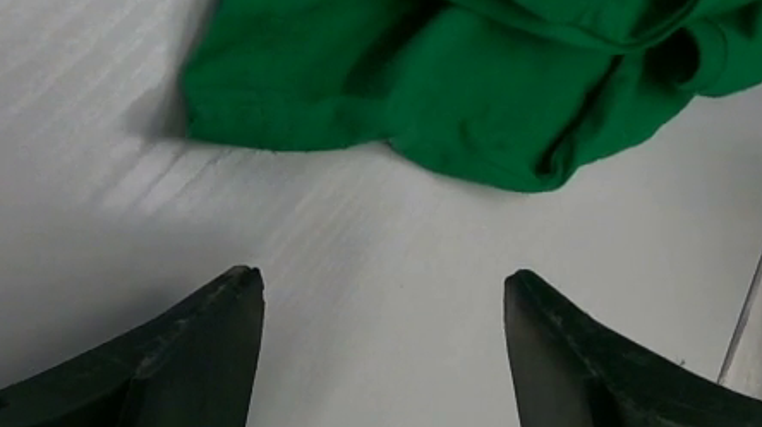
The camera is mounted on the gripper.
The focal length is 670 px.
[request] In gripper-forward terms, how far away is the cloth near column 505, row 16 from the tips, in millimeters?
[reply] 90 mm more.
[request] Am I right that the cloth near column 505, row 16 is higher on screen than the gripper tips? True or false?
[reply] True.
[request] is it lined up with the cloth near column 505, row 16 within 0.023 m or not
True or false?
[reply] false
